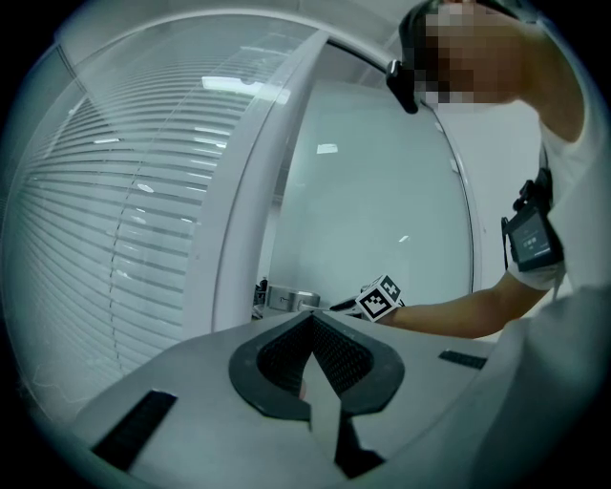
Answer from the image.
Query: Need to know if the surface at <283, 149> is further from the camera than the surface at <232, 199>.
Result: yep
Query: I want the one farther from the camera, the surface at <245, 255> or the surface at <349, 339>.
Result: the surface at <245, 255>
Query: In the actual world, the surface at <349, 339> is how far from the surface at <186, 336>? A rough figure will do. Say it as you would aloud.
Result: eight inches
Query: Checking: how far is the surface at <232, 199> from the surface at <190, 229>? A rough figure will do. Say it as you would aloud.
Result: three inches
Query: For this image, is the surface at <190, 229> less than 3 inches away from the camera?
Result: nope
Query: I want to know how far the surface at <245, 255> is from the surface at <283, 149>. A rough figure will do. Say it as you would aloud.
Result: seven inches
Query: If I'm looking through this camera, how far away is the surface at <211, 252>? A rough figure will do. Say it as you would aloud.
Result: six inches
